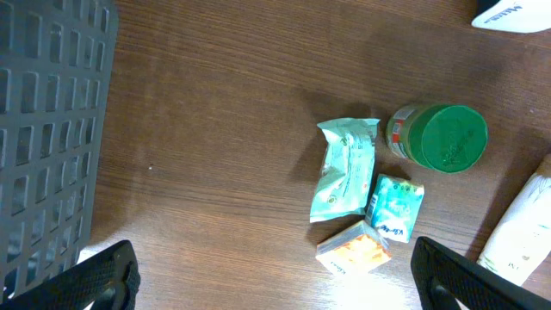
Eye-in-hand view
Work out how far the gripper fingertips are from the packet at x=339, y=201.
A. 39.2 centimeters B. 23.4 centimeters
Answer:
B
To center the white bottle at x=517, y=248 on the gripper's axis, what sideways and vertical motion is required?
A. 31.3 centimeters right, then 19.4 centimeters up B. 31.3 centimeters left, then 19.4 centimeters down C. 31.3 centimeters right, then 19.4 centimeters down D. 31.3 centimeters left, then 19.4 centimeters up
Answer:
C
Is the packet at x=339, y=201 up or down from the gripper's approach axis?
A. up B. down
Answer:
B
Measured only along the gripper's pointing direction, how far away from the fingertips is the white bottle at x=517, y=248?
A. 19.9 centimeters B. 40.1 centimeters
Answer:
A
